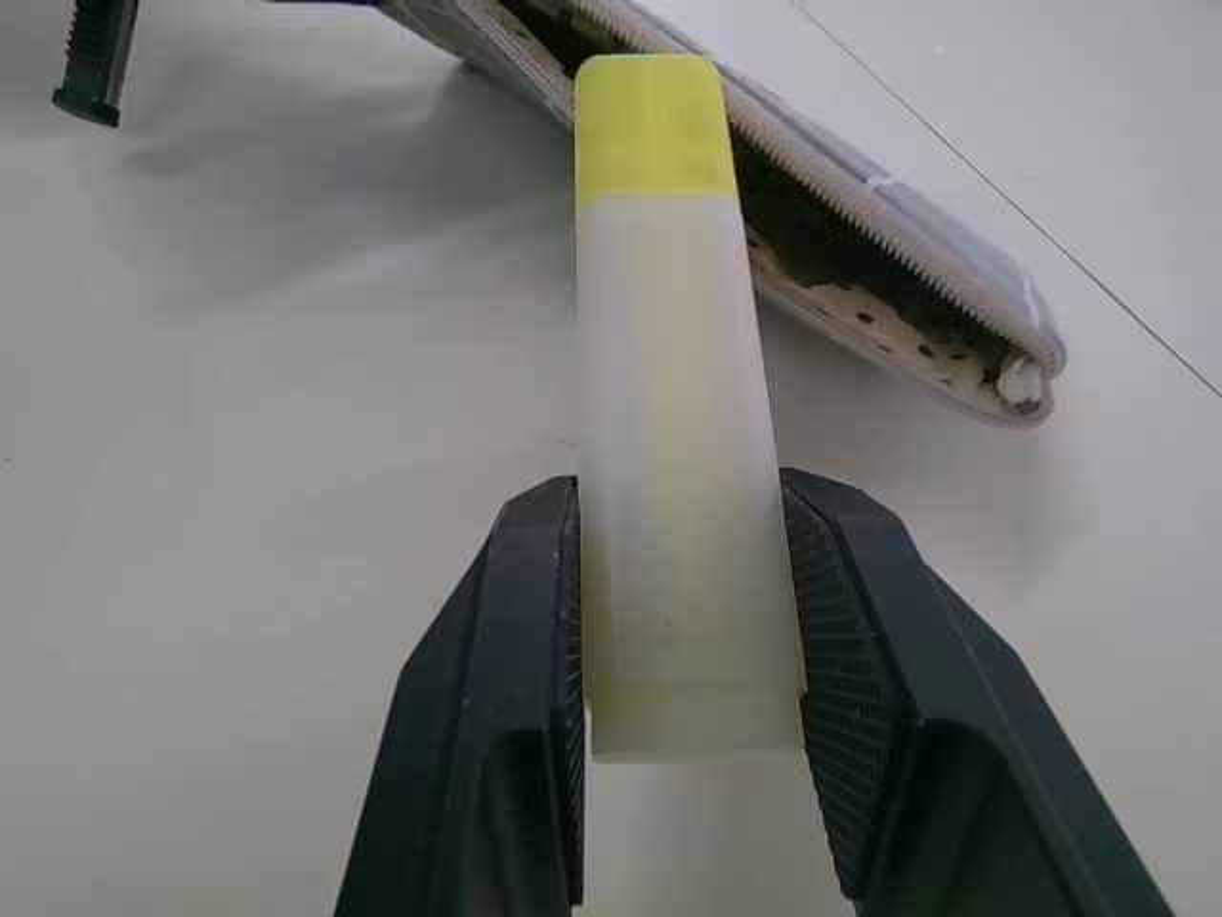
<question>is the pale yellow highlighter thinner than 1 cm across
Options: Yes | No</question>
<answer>No</answer>
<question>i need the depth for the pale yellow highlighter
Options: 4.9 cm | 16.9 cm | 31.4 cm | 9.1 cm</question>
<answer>9.1 cm</answer>
